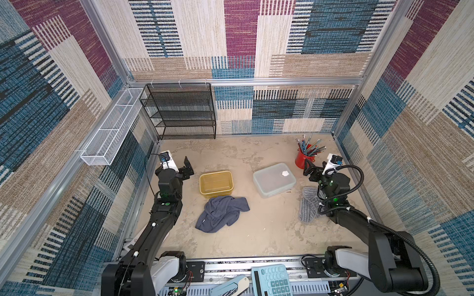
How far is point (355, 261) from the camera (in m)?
0.55
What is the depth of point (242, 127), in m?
1.23
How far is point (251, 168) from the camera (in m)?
1.07
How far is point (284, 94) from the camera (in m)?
1.05
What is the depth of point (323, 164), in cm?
86.4
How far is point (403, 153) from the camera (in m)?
0.75
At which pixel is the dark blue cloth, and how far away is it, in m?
(217, 212), 0.861 m
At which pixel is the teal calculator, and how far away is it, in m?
(266, 278), 0.715 m
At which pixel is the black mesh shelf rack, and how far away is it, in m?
(174, 110), 1.113 m
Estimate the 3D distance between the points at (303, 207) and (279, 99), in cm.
60.7
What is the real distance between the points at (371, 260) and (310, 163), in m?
0.40
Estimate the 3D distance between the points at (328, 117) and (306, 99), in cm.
21.8
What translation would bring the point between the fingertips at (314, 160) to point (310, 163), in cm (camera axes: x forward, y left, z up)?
-6.9, 4.6, -0.9
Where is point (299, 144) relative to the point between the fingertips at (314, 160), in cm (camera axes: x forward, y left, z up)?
12.9, 3.0, 7.7
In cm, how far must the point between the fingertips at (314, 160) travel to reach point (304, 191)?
17.2
